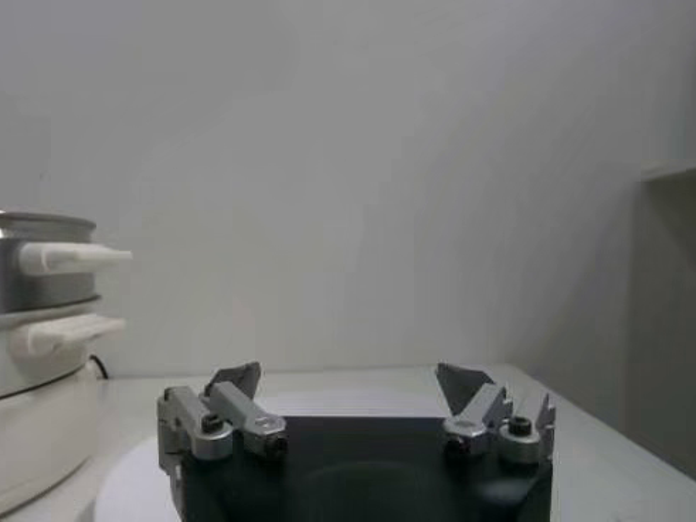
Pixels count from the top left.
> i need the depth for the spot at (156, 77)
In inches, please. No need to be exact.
28 in
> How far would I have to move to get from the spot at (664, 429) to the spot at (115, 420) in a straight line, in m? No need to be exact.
0.83 m
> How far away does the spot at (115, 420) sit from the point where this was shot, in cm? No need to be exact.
52 cm
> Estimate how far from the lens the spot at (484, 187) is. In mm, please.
744 mm
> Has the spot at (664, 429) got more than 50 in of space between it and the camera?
no
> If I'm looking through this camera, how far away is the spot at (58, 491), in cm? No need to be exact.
36 cm
